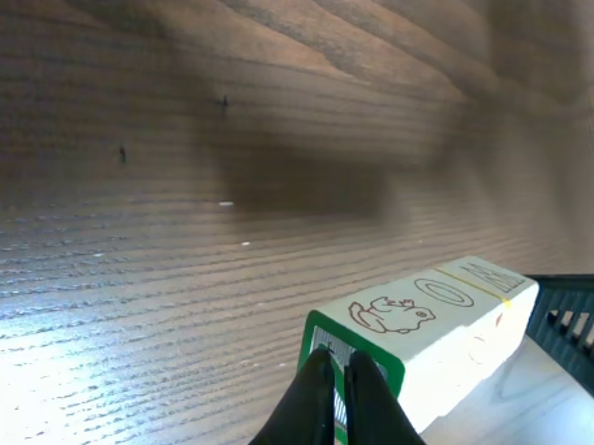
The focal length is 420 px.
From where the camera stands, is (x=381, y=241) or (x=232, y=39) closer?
(x=232, y=39)

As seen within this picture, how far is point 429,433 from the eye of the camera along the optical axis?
10.45 inches

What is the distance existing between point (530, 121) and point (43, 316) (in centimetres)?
30.0

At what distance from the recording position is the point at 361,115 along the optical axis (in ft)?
0.623

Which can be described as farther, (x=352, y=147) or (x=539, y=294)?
(x=352, y=147)

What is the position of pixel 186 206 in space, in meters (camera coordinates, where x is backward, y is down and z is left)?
(-0.150, -0.006, 0.037)

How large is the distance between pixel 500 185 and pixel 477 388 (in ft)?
0.484

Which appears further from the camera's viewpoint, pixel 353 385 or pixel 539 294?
pixel 539 294

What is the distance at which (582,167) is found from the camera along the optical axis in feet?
1.150

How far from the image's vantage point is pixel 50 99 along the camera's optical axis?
0.123 m

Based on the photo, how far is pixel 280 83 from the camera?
0.164 meters

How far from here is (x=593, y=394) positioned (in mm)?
141

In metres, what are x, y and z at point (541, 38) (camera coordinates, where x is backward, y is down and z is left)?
(-0.275, -0.128, -0.169)

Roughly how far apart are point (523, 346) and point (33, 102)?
0.358m

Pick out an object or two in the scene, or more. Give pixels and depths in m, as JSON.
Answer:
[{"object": "blocks", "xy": [442, 324], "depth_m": 0.105}]

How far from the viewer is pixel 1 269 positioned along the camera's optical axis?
0.403 feet

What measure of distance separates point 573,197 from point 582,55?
11.8 centimetres

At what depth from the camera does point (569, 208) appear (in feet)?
1.143
